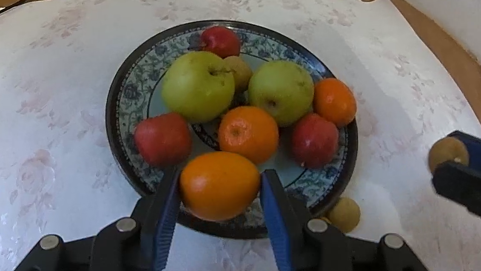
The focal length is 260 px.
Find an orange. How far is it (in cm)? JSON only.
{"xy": [218, 183], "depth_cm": 10.3}
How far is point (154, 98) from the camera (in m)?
0.178
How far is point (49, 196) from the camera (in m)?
0.131
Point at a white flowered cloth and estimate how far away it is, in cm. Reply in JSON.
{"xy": [24, 166], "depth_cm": 13.7}
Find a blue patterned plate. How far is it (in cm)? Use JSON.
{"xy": [133, 100], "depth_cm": 16.9}
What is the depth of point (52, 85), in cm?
17.9
